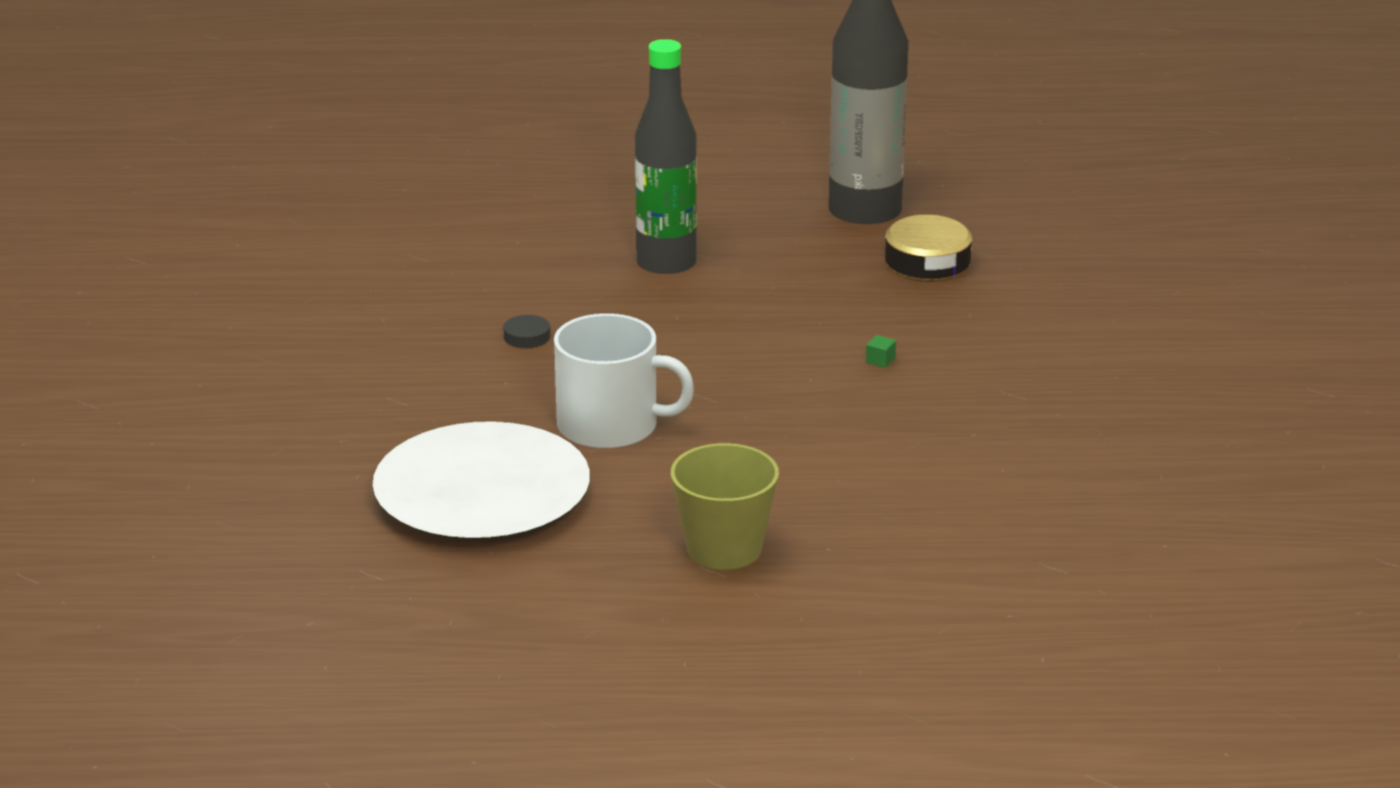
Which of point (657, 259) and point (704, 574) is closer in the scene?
point (704, 574)

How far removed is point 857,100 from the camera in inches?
109.09

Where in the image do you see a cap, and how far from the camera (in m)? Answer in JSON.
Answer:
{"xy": [526, 331], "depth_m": 2.619}

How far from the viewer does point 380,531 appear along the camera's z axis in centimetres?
234.5

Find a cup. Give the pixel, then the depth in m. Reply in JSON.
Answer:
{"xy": [724, 502], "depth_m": 2.247}

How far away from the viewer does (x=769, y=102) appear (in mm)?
3097

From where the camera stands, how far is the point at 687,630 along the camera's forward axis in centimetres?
222.1

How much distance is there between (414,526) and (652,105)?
22.04 inches

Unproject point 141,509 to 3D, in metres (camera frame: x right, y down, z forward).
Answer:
(-0.478, 0.099, 2.375)

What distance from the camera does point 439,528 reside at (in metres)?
2.322

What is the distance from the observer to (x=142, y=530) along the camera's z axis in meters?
2.347

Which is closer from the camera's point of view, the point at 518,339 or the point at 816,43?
the point at 518,339

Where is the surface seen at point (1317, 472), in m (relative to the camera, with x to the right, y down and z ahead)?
(0.540, 0.069, 2.426)

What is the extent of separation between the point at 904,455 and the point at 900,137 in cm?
47.6

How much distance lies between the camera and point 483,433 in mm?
2455

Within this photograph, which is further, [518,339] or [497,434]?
[518,339]

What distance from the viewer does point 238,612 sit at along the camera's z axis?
224.3cm

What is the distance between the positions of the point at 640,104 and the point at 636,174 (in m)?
0.395

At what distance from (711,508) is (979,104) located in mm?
984
